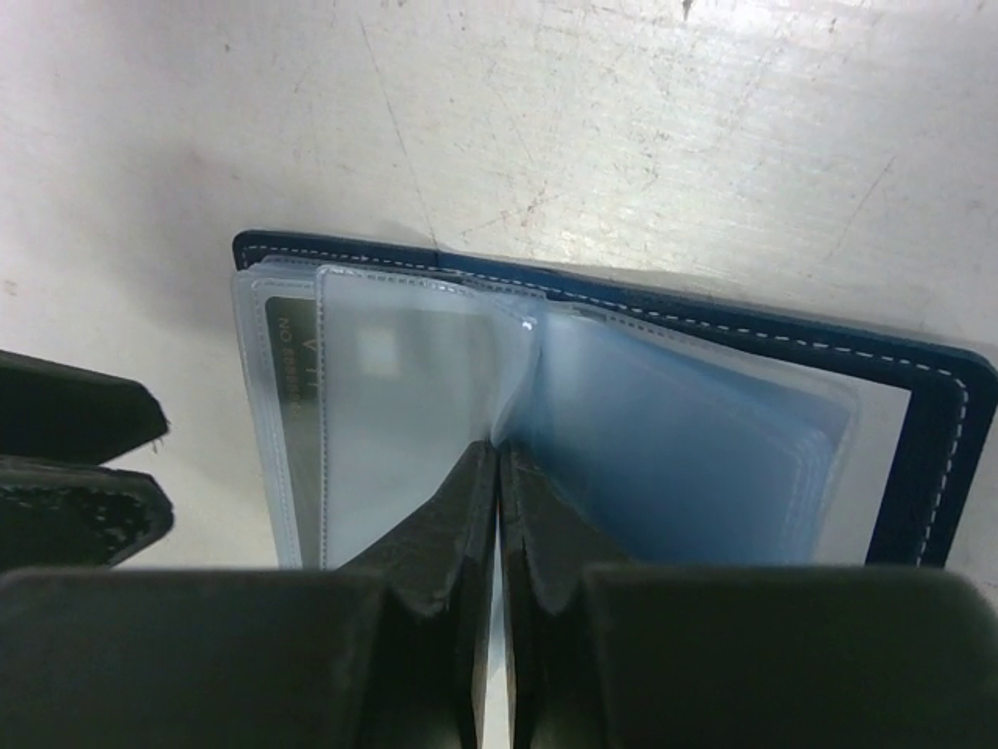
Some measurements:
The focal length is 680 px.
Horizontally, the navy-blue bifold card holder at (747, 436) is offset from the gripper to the right.
